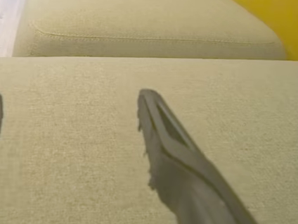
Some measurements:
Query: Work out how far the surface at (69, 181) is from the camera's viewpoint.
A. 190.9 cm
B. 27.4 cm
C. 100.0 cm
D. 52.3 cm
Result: B
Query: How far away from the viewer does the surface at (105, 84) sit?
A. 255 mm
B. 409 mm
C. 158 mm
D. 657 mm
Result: B
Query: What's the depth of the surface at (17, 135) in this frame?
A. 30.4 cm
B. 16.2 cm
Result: A
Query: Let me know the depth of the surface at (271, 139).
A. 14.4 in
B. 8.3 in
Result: A
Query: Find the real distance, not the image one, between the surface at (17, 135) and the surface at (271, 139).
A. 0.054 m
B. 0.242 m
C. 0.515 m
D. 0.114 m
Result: B
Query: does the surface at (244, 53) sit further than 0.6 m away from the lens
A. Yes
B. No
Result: A
